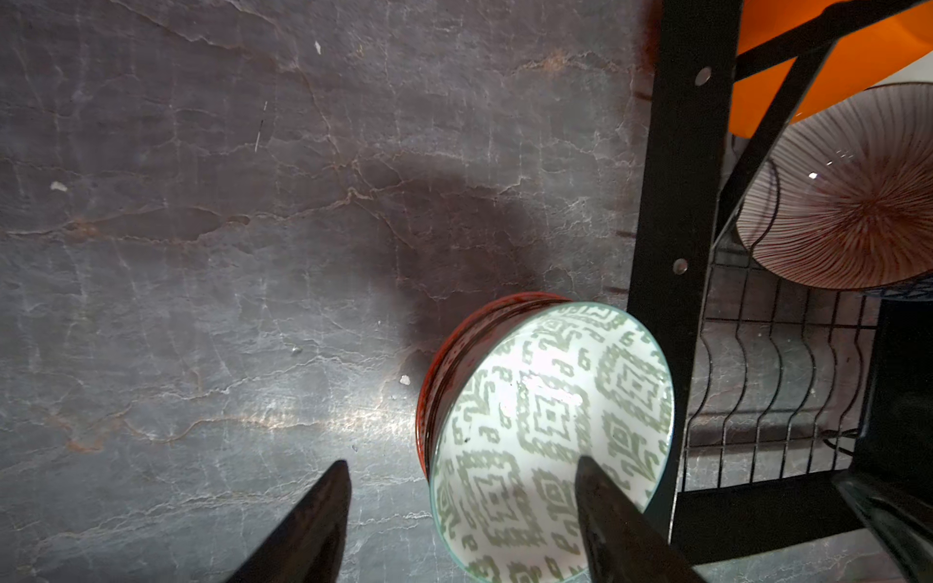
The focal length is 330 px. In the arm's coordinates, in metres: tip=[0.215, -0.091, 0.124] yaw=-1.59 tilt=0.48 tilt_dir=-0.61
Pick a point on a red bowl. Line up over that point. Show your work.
Red bowl: pixel (450, 348)
Where the gripper would land: (439, 421)
Gap right in the image ≈ 0.011 m
Gap up in the image ≈ 0.020 m
Image right, in the arm's axes = (cos(yaw), sin(yaw)) = (cos(-1.59), sin(-1.59)) = (-0.019, -1.000)
Image up, in the arm's axes = (-sin(yaw), cos(yaw)) = (1.000, -0.019)
Move = gap right × image right + gap up × image up = 0.011 × (-0.019, -1.000) + 0.020 × (1.000, -0.019) = (0.020, -0.011) m
New position = tip + move = (0.215, -0.091) + (0.020, -0.011) = (0.235, -0.102) m
Distance to move = √(0.020² + (-0.011)²) = 0.023 m
Lined up to begin with (within 0.02 m)? 0.023 ≥ 0.02, so no
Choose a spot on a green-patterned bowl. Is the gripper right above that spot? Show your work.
Green-patterned bowl: pixel (549, 402)
Where the gripper would land: (439, 421)
Gap right in the image ≈ 0.071 m
Gap up in the image ≈ -0.017 m (measured parallel to the ground, though from here the point appears above the landing spot)
Image right, in the arm's axes = (cos(yaw), sin(yaw)) = (cos(-1.59), sin(-1.59)) = (-0.019, -1.000)
Image up, in the arm's axes = (-sin(yaw), cos(yaw)) = (1.000, -0.019)
Move = gap right × image right + gap up × image up = 0.071 × (-0.019, -1.000) + (-0.017) × (1.000, -0.019) = (-0.018, -0.071) m
New position = tip + move = (0.215, -0.091) + (-0.018, -0.071) = (0.197, -0.162) m
Distance to move = √((-0.018)² + (-0.071)²) = 0.073 m
Lined up (within 0.02 m)? 0.073 ≥ 0.02, so no
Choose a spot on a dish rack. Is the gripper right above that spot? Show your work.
Dish rack: pixel (671, 202)
Where the gripper would land: (439, 421)
Gap right in the image ≈ 0.141 m
Gap up in the image ≈ 0.089 m
Image right, in the arm's axes = (cos(yaw), sin(yaw)) = (cos(-1.59), sin(-1.59)) = (-0.019, -1.000)
Image up, in the arm's axes = (-sin(yaw), cos(yaw)) = (1.000, -0.019)
Move = gap right × image right + gap up × image up = 0.141 × (-0.019, -1.000) + 0.089 × (1.000, -0.019) = (0.086, -0.143) m
New position = tip + move = (0.215, -0.091) + (0.086, -0.143) = (0.301, -0.234) m
Distance to move = √(0.086² + (-0.143)²) = 0.167 m
Lined up (within 0.02 m)? 0.167 ≥ 0.02, so no
